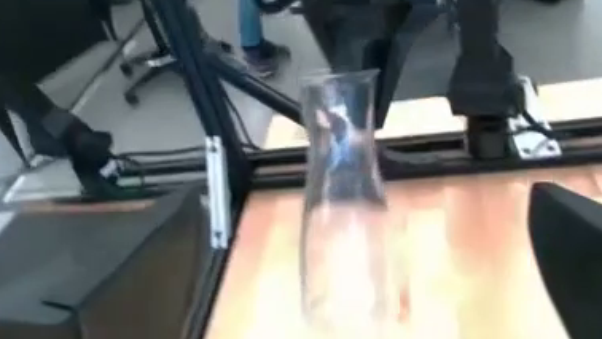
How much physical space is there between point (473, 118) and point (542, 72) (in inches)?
69.25

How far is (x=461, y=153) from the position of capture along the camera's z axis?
0.73 m

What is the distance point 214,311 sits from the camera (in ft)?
2.12

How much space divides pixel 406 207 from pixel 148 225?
2.054ft

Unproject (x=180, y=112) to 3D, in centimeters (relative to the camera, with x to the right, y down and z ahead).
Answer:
(-59.7, -28.9, 257.9)

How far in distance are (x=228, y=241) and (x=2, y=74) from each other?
38.0cm

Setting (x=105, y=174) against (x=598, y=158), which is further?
(x=105, y=174)

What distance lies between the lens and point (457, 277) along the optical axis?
594 mm

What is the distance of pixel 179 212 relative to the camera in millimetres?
98

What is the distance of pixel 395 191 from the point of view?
720mm

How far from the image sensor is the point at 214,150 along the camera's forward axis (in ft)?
2.36

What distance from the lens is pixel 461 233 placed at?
64.0 centimetres

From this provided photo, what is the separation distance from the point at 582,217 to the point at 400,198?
2.067 feet

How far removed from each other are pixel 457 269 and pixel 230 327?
27.1cm

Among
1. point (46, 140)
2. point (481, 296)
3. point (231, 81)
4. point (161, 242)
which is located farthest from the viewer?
point (46, 140)

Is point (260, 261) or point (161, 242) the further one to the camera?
point (260, 261)

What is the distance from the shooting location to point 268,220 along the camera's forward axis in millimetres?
737

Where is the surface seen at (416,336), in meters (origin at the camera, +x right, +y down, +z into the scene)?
(0.121, 0.173, 0.554)

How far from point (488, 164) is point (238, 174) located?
0.35 metres

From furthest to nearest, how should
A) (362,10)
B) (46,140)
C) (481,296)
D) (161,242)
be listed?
1. (46,140)
2. (481,296)
3. (362,10)
4. (161,242)

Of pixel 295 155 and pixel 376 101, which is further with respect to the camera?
pixel 295 155

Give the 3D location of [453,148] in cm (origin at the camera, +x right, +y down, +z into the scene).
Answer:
(21.8, -3.1, 74.1)

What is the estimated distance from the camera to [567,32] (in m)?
2.36
